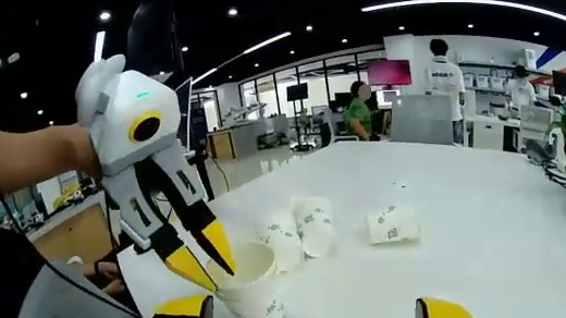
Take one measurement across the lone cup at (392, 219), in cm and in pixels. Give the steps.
Physical size ≈ 5.7 cm
Opposite edges: (391, 205), (394, 241)
Apparent size = sqrt((394 - 391)^2 + (241 - 205)^2) = 36 px
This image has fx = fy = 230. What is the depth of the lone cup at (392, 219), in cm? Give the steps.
Depth = focal length * physical size / apparent size = 230 * 5.7 / 36 = 36.4 cm
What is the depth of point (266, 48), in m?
4.788
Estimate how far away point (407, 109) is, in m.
1.470
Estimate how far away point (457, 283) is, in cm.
24.6
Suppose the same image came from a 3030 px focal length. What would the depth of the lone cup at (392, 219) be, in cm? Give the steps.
Depth = focal length * physical size / apparent size = 3030 * 5.7 / 36 = 479.8 cm
